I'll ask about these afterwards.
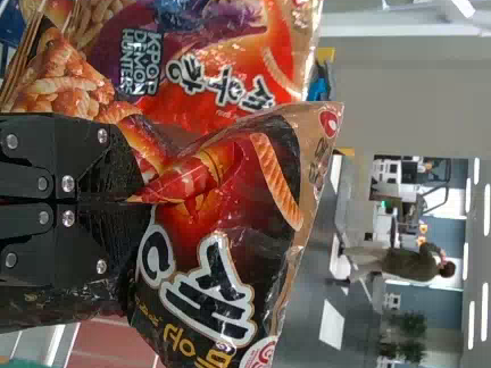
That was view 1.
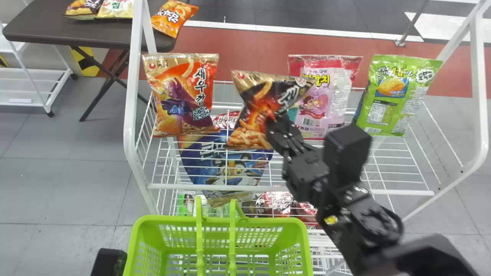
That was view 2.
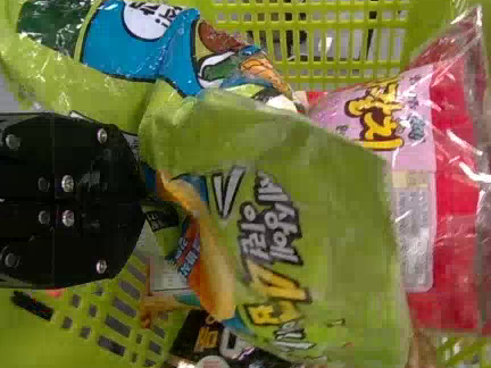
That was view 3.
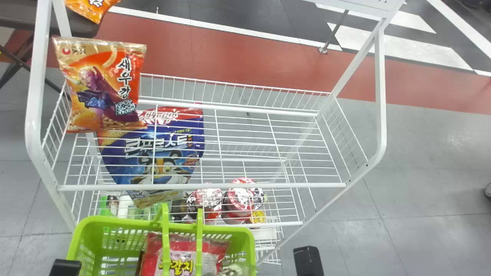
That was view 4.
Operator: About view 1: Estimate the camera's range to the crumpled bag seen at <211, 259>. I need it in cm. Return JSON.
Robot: {"value_cm": 15.8}
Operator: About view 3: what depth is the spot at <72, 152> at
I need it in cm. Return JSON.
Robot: {"value_cm": 14.0}
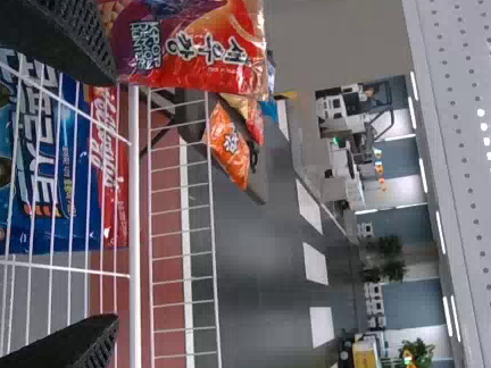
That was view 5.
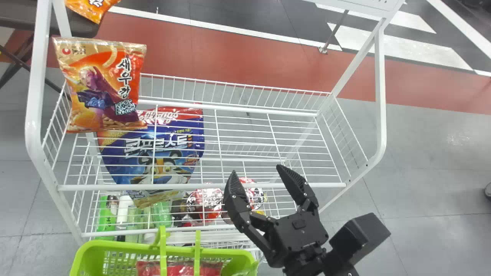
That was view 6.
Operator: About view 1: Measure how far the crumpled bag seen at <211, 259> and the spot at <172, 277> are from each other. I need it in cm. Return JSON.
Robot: {"value_cm": 1.6}
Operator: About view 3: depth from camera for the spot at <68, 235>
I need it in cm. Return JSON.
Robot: {"value_cm": 13.5}
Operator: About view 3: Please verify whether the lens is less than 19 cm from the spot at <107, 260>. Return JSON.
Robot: {"value": true}
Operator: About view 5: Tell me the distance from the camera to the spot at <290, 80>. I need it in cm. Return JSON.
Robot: {"value_cm": 241.4}
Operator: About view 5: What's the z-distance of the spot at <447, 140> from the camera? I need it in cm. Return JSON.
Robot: {"value_cm": 44.3}
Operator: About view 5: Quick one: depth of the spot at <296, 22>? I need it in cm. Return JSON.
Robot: {"value_cm": 202.0}
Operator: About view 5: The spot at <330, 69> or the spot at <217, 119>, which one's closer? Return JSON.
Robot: {"value": "spot at <217, 119>"}
